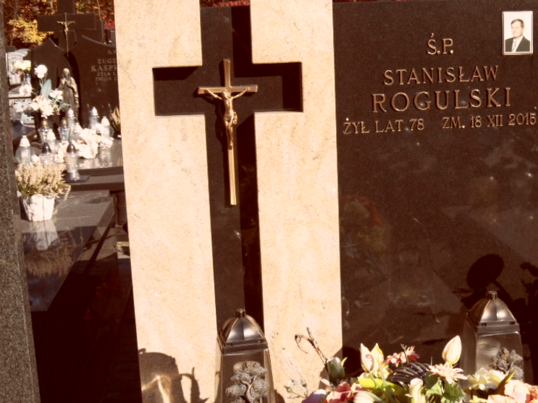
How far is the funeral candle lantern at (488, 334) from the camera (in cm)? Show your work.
Edges: (493, 289), (493, 369)
Actual span ≈ 20.8 cm
Apparent span = 369 - 289 = 80 px
Focal length ≈ 860 px
Distance from the camera = focal length × actual span / apparent span = 860 × 20.8 / 80 = 223.6 cm
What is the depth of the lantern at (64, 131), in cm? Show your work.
Edges: (63, 118), (65, 142)
Actual span ≈ 18.2 cm
Apparent span = √((65 - 63)² + (142 - 118)²) = 24 px
Distance from the camera = focal length × actual span / apparent span = 860 × 18.2 / 24 = 652.2 cm
